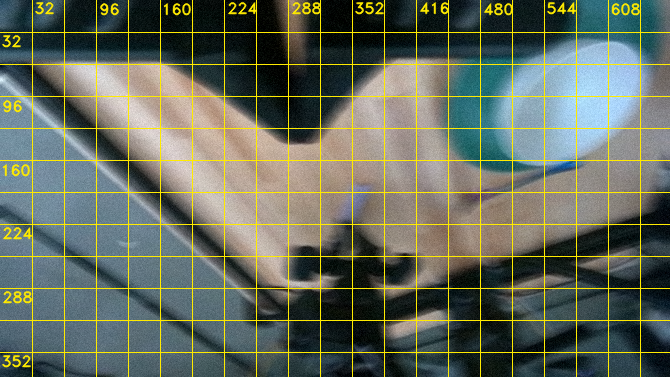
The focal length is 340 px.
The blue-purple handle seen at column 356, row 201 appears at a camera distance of 20.7 in.
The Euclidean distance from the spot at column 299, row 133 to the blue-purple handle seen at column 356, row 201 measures 17.1 in.
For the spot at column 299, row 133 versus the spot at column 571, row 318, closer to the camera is the spot at column 299, row 133.
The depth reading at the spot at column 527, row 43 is 1.4 in.
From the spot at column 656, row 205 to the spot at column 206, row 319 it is 98.1 in.
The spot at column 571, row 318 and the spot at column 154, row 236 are 129.7 in apart.
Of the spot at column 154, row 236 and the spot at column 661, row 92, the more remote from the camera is the spot at column 154, row 236.
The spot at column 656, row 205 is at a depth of 24.9 in.
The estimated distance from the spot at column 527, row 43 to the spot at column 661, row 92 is 24.7 in.
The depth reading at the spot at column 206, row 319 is 95.2 in.
